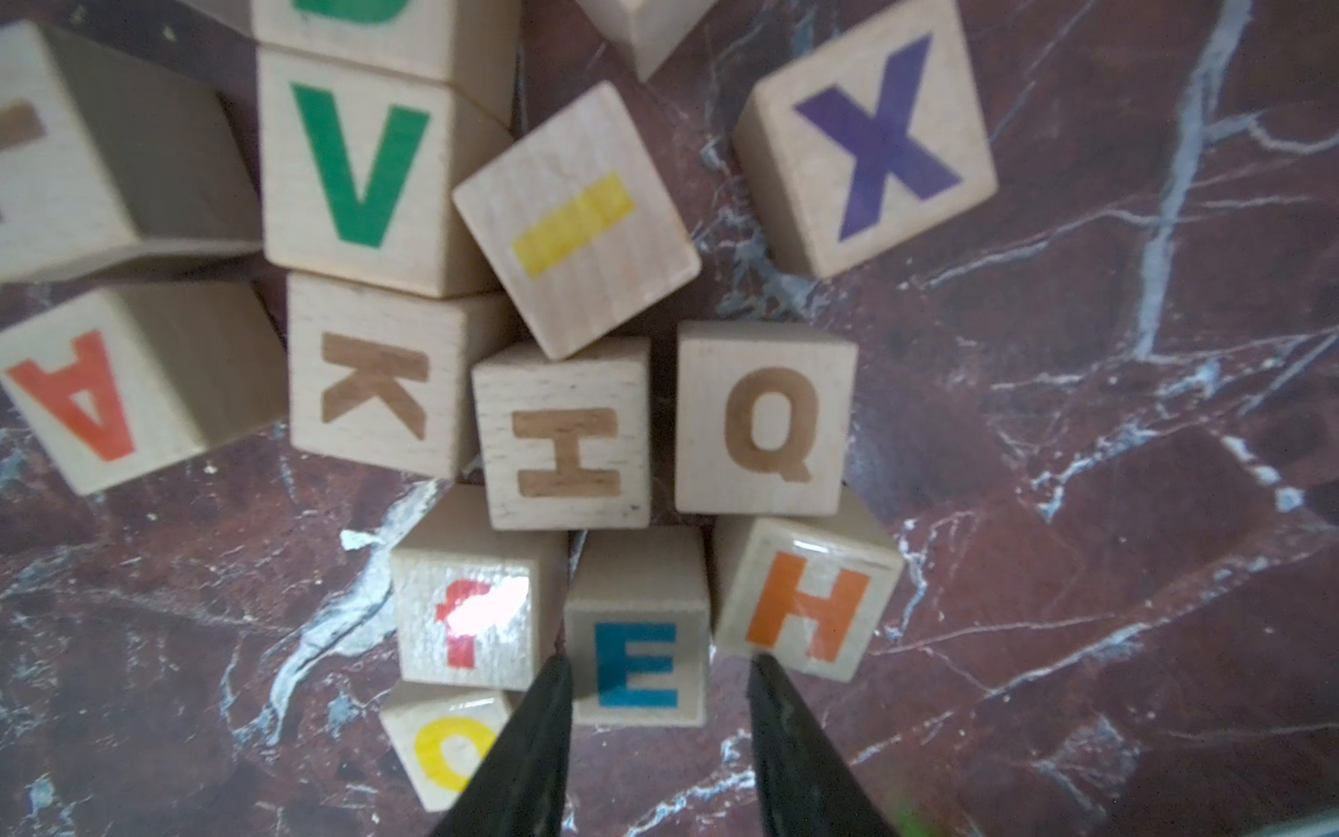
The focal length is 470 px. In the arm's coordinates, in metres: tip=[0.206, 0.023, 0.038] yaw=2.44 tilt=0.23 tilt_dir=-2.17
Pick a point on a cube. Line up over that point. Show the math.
Cube: at (862, 144)
Going straight down, the gripper lands at: (662, 679)
Offset right in the picture ~ 0.030 m
Offset up in the picture ~ 0.092 m
Picture right, in the arm's axes = (cos(yaw), sin(yaw)) = (cos(2.44), sin(2.44)) = (-0.764, 0.645)
Picture up, in the arm's axes = (-sin(yaw), cos(yaw)) = (-0.645, -0.764)
Move = offset right * picture right + offset up * picture up = 0.030 * (-0.764, 0.645) + 0.092 * (-0.645, -0.764) = (-0.082, -0.051) m
Goal = tip + move = (0.206, 0.023) + (-0.082, -0.051) = (0.124, -0.028) m
Distance to move = sqrt((-0.082)**2 + (-0.051)**2) = 0.097 m
Lined up already (within 0.02 m)? 0.097 >= 0.02, so no
